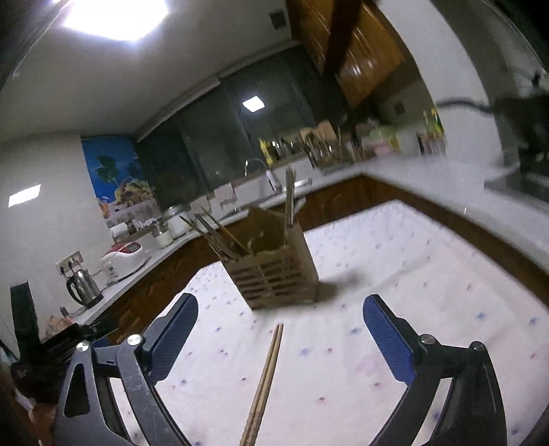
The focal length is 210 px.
Could you estimate how far the spot at pixel (309, 146) is from the camera? The depth is 1.61 metres.
I want to know how far the spot at pixel (191, 131) is from the camera. I'd estimate 2.05 metres.
Is it the case that the spot at pixel (189, 339) lies farther from the camera than the spot at pixel (364, 288)? Yes.
depth from camera for the spot at pixel (187, 265) Approximately 1.55 metres.
